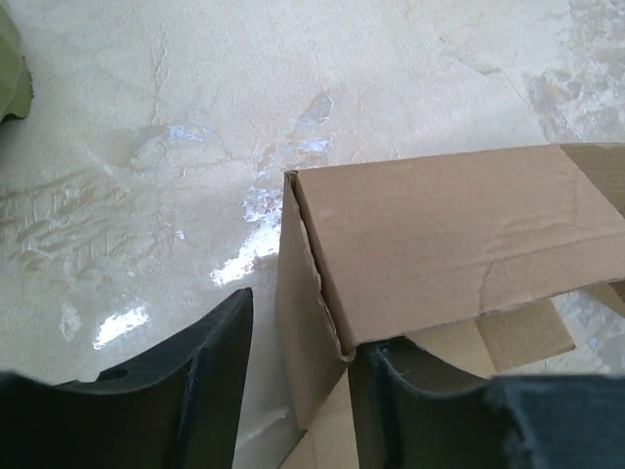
pixel (249, 329) or pixel (145, 91) nearer to camera

Pixel (249, 329) is the nearer one.

How far is pixel (126, 47) located from pixel (249, 329)? Roughly is fine.

That's roughly 178 millimeters.

What depth would a depth sensor at the camera report for pixel (542, 288)? Roughly is fine.

112 millimeters, roughly.

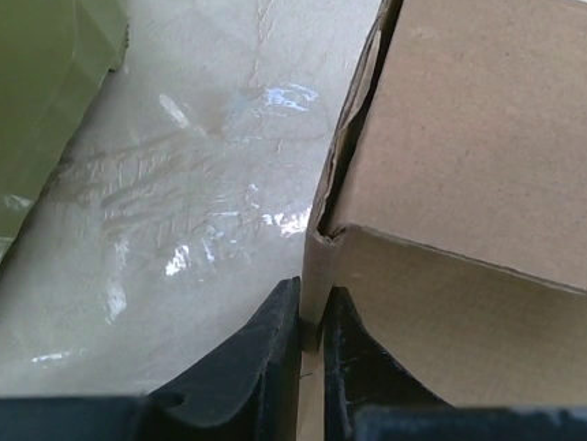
pixel (402, 314) or pixel (208, 212) nearer to camera

Pixel (402, 314) is the nearer one.

How far is pixel (402, 314) located from pixel (129, 265)? Roughly is fine.

That's roughly 129 millimeters.

What depth would a depth sensor at the camera report for pixel (370, 301)? Roughly is fine.

175 millimeters, roughly.

